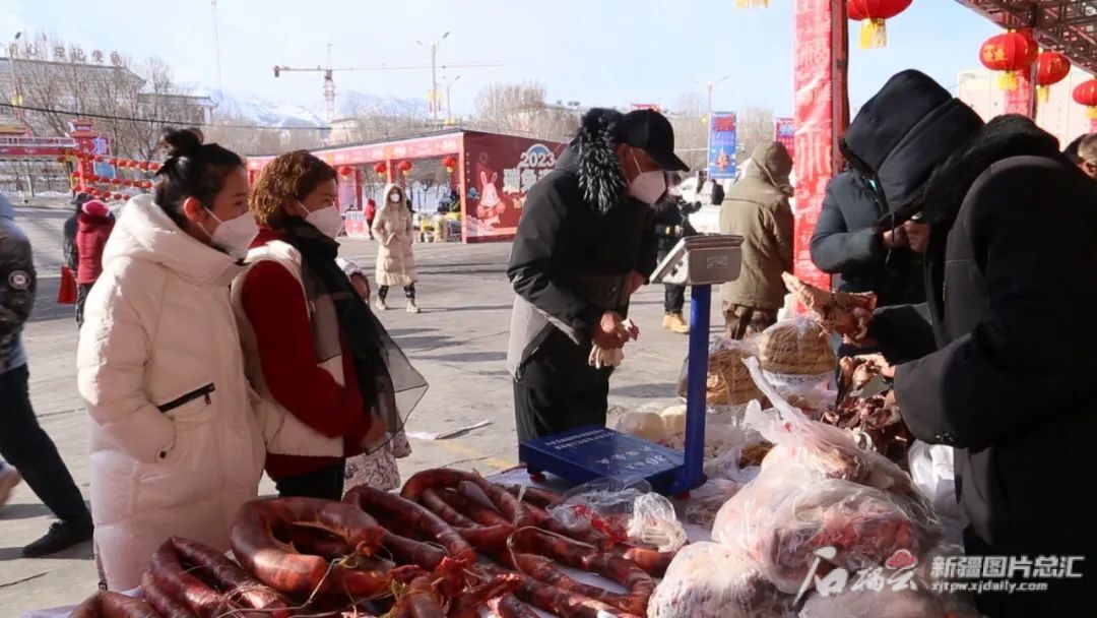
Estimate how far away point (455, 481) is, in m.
1.87
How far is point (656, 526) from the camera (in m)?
1.69
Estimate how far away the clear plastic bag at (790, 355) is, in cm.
278.7
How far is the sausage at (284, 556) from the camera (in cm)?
142.7
